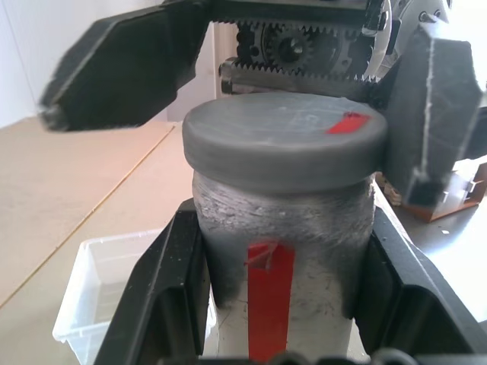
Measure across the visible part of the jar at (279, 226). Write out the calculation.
Actual span ~ 3.9 cm
Endpoints: (200, 226), (371, 226)
Span in the image = 371 - 200 = 171 px
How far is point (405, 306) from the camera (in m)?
0.060
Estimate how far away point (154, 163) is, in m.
0.509
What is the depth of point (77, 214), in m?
0.370
